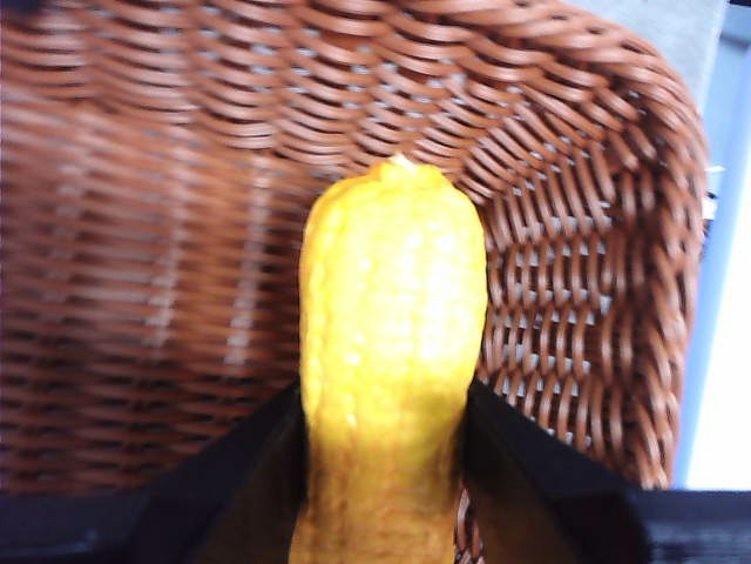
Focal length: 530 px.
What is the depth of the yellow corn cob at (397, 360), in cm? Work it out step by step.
Actual span ≈ 3.6 cm
Edges: (302, 357), (474, 364)
Apparent span = √((474 - 302)² + (364 - 357)²) = 172 px
Depth = focal length · actual span / apparent span = 530 · 3.6 / 172 = 11.1 cm
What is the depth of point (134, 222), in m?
0.173
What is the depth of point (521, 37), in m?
0.144
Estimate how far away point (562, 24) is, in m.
0.143
